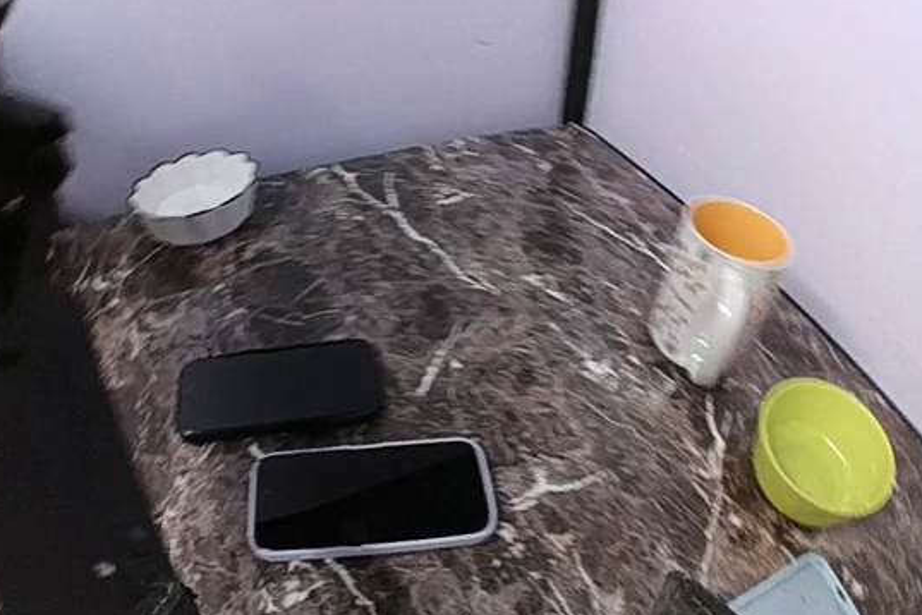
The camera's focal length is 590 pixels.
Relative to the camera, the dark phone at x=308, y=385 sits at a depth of 42cm.
